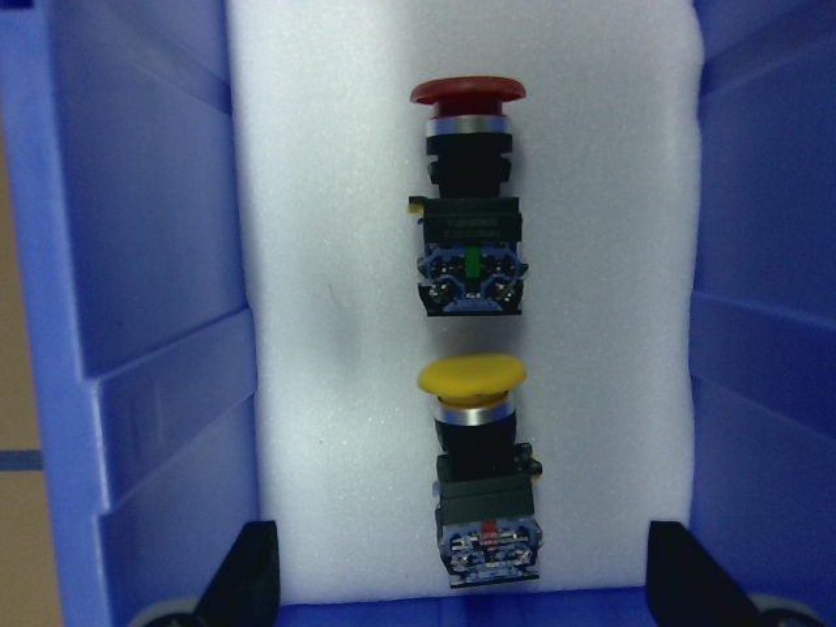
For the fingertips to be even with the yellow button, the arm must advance 5 centimetres.
